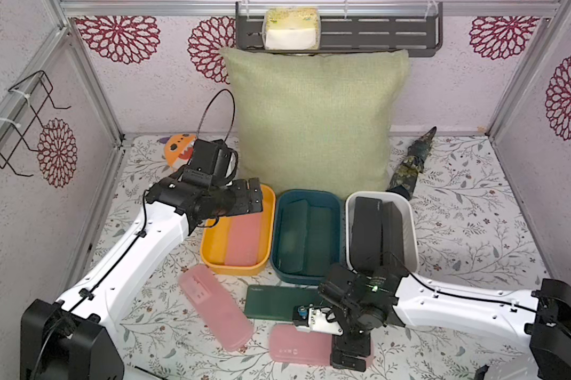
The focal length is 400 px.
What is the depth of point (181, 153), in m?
1.083
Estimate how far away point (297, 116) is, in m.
0.909
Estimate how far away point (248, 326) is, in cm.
86.9
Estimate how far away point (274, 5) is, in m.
0.942
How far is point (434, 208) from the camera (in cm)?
106.5
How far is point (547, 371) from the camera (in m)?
0.454
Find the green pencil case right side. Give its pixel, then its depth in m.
(293, 213), 1.024 m
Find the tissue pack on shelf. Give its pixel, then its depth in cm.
(285, 28), 92.1 cm
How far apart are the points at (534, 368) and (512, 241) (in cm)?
55.4
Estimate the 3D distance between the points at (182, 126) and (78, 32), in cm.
38.2
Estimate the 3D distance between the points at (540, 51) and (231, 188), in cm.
87.6
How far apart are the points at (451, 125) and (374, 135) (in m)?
0.471
